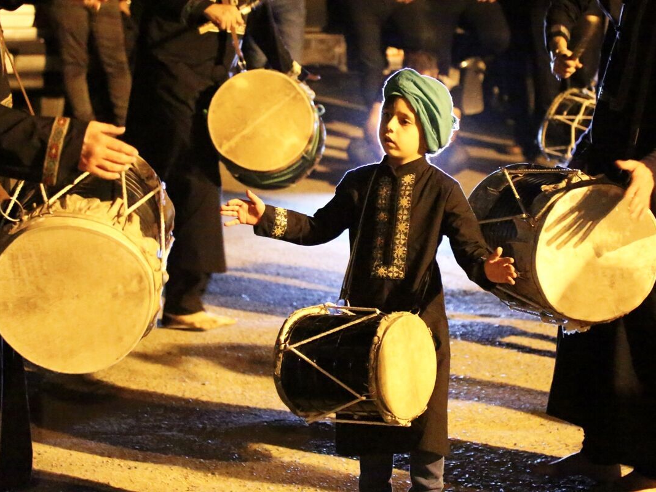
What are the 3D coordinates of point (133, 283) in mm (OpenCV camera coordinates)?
(-488, 93, 4573)

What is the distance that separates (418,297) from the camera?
516 centimetres

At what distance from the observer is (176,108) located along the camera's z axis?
312 inches

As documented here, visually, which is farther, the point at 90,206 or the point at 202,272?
the point at 202,272

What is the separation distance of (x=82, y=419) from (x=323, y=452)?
944 mm

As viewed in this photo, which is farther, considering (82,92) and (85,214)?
(82,92)

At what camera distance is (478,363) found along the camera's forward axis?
7794 millimetres

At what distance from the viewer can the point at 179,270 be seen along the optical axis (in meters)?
8.20

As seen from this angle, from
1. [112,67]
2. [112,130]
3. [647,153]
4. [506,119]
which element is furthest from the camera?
[506,119]

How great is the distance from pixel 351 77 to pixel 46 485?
12.0 metres

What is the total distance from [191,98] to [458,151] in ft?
23.4

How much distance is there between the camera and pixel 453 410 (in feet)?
22.4

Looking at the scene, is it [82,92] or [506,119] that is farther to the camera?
[506,119]

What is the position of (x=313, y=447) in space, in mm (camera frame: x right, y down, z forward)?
(-50, 682, 6163)

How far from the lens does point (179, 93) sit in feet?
25.8

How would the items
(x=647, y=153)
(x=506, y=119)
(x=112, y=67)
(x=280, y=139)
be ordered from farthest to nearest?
(x=506, y=119) > (x=112, y=67) > (x=280, y=139) > (x=647, y=153)

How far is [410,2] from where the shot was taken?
1255 cm

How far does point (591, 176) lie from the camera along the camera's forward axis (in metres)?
5.40

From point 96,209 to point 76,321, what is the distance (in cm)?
29

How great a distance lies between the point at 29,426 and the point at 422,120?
1.47 m

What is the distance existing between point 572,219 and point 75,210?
1431mm

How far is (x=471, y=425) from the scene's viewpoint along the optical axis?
21.5 feet

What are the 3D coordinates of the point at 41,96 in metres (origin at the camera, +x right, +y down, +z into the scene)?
(-1.78, -0.93, 11.32)
